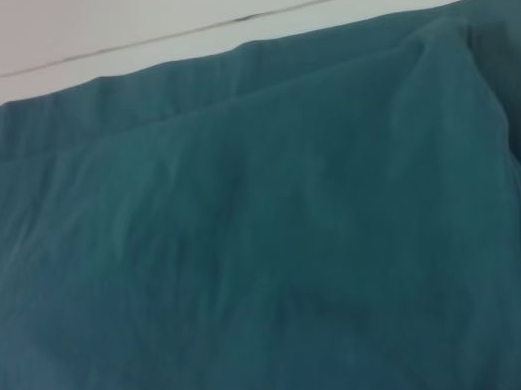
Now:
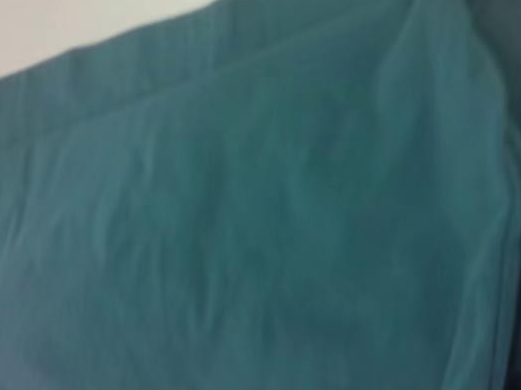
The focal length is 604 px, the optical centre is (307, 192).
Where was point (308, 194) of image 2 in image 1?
[294, 366]
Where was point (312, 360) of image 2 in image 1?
out of view
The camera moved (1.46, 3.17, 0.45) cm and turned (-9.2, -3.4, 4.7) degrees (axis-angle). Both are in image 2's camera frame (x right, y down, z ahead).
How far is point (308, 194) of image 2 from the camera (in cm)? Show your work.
Match in image 1: (294, 366)
Lens distortion: small
Without the rotation = (294, 366) rotated by (9.2, 3.4, -4.7) degrees = (340, 264)
Shift in y = 264 - 194 = 70 px
Pixels from centre = 264 - 192 = 72 px
Depth = (focal length × move down - pixels from centre × move ahead) / shift = (604 × 3.17 - 72 × 0.45) / 70 = (1914.68 - 32.4) / 70 = 1882.28 / 70 = 26.9 cm
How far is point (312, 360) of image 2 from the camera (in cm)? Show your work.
Match in image 1: out of view, so can't triangulate
Depth ≈ 25.1 cm
